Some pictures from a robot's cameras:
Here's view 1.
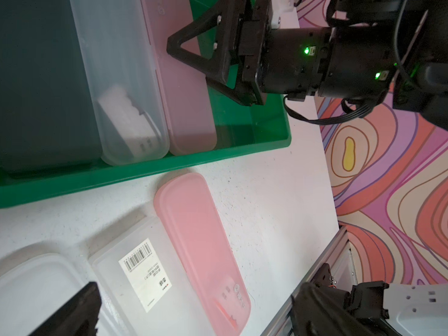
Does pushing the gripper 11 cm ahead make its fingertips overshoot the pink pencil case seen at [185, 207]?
Nope.
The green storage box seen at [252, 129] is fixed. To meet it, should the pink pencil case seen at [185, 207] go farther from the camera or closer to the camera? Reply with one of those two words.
farther
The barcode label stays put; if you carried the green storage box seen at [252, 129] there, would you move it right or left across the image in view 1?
left
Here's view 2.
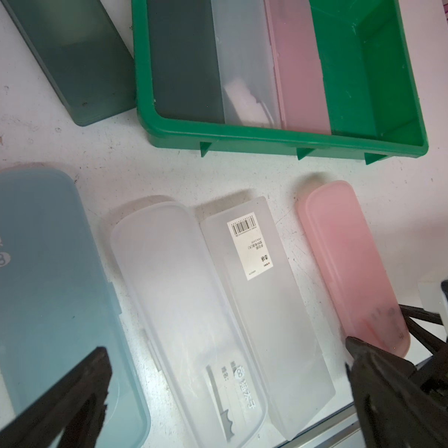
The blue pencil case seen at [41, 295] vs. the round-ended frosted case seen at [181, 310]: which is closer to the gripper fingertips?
round-ended frosted case
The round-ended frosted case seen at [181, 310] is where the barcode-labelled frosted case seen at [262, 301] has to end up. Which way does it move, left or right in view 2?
left
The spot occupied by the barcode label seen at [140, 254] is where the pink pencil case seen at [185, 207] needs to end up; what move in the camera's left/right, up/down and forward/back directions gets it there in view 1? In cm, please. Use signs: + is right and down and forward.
(-3.9, +3.4, -5.0)
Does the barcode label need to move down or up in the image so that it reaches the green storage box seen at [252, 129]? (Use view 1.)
up
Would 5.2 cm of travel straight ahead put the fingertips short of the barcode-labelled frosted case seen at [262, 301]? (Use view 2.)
Yep.
